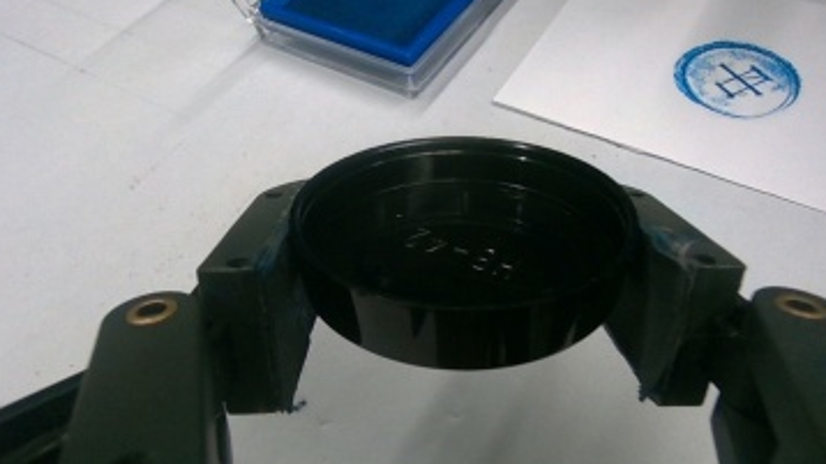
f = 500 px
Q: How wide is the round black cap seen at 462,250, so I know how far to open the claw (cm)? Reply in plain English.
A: The true width of the round black cap seen at 462,250 is 5.2 centimetres.
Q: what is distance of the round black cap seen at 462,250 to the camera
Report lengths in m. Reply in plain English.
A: The camera is separated from the round black cap seen at 462,250 by 0.090 metres.
